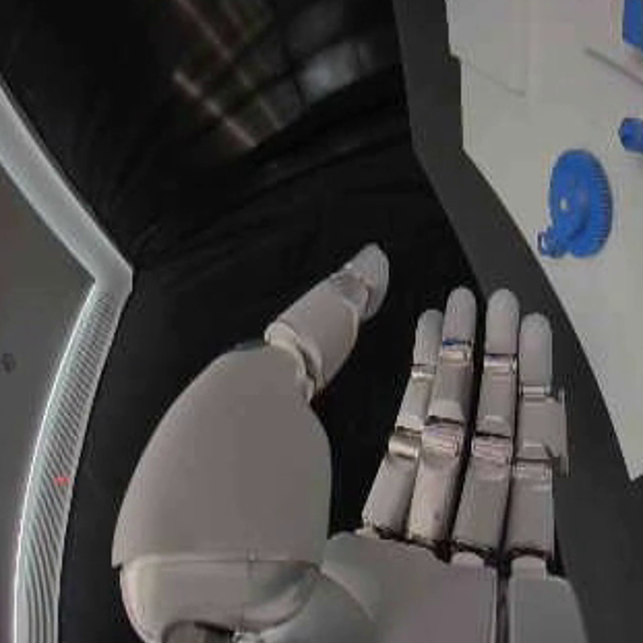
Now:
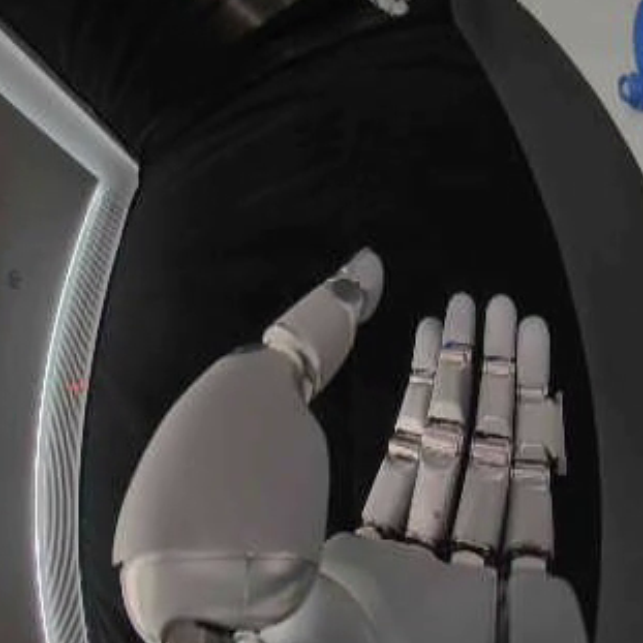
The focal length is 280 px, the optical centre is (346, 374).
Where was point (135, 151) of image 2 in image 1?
[130, 256]
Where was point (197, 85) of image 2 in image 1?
[191, 200]
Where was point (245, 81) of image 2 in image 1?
[235, 200]
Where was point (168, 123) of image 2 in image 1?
[163, 232]
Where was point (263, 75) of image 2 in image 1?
[252, 195]
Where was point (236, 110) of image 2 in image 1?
[227, 228]
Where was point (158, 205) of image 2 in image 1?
[150, 313]
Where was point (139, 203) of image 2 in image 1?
[132, 307]
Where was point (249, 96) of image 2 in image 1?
[238, 215]
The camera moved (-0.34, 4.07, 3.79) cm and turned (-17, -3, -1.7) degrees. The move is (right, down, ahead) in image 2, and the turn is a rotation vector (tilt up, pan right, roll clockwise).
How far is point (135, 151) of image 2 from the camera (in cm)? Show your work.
Match in image 1: (130, 256)
Lens distortion: too large to triangulate
Depth by eye ≈ 136.0 cm
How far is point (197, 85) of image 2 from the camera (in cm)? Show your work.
Match in image 1: (191, 200)
Lens distortion: too large to triangulate
Depth by eye ≈ 114.2 cm
